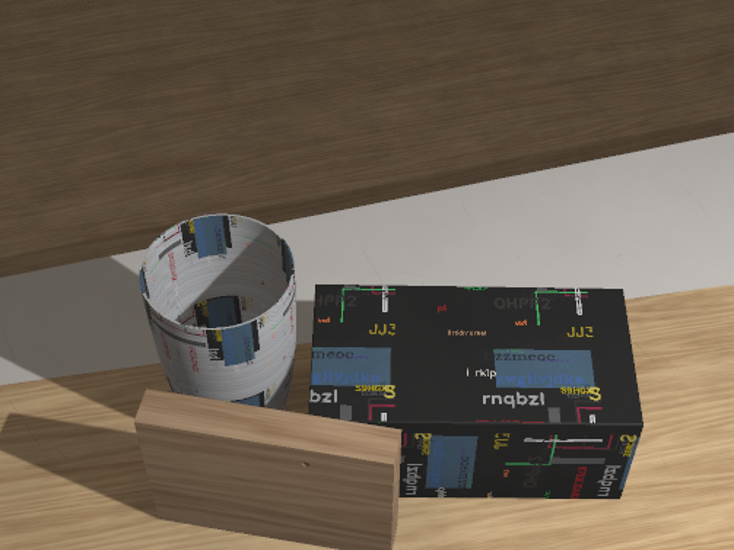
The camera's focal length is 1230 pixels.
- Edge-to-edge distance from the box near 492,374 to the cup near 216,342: 0.9 cm
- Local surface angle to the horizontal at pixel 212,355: 89 degrees
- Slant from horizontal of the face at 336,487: 90 degrees
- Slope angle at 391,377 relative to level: 0 degrees
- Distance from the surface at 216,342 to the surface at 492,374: 14.7 cm
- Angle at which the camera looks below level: 49 degrees
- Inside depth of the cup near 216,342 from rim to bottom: 12.2 cm
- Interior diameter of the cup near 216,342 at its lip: 7.7 cm
